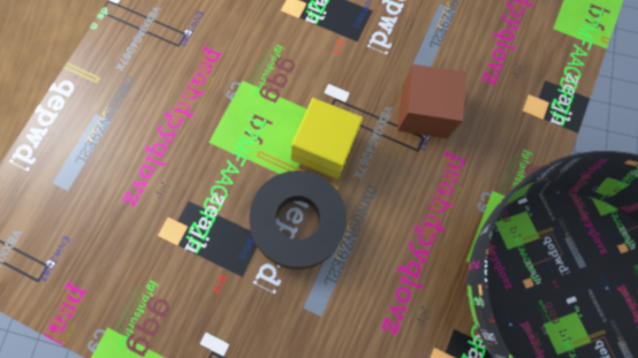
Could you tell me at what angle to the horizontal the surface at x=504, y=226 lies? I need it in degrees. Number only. 0
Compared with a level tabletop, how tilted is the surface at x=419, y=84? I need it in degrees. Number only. 0
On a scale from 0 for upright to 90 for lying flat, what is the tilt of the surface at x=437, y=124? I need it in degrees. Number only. 0
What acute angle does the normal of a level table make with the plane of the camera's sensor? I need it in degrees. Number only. 74
